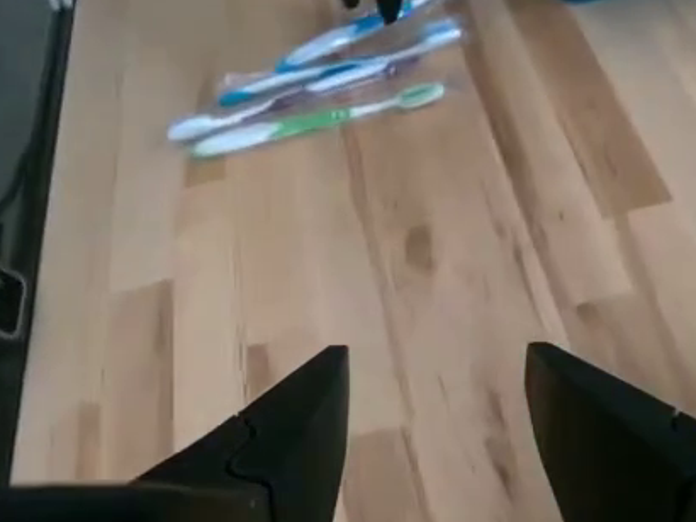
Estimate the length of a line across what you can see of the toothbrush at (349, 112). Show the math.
Physical size ≈ 18.7 cm
Edges: (191, 150), (446, 89)
Size in the image = √((446 − 191)² + (150 − 89)²) = 262 px
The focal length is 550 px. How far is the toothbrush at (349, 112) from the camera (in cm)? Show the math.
Distance = focal length × physical size / size in the image = 550 × 18.7 / 262 = 39.3 cm
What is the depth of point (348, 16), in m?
0.442
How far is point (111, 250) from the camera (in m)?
0.367
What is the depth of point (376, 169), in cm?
36.6
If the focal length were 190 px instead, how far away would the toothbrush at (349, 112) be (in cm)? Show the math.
Distance = focal length × physical size / size in the image = 190 × 18.7 / 262 = 13.6 cm
